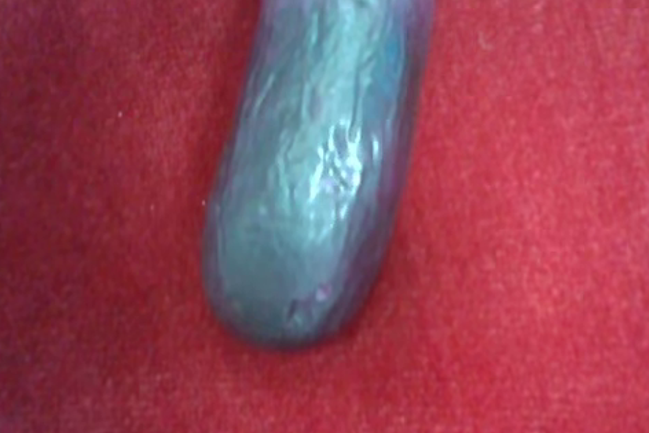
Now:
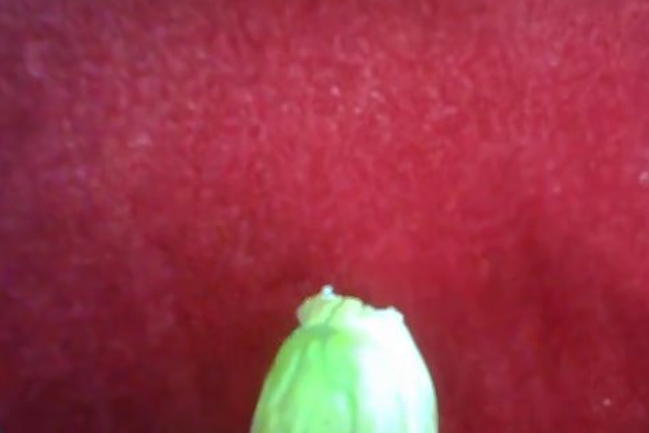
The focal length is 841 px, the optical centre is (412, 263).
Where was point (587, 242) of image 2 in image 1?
out of view
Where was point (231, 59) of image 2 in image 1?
out of view
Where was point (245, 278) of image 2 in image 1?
out of view
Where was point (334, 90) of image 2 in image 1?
out of view
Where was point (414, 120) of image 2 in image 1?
out of view
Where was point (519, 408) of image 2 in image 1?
out of view
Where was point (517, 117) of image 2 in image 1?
out of view
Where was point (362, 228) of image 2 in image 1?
out of view
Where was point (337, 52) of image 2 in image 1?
out of view
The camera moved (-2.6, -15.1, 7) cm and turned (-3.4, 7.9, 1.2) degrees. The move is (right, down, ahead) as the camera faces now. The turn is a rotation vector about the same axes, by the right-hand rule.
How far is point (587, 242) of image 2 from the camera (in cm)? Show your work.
Match in image 1: out of view, so can't triangulate
Estimated depth ≈ 13.5 cm
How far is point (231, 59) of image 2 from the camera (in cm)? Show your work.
Match in image 1: out of view, so can't triangulate
Estimated depth ≈ 12.9 cm
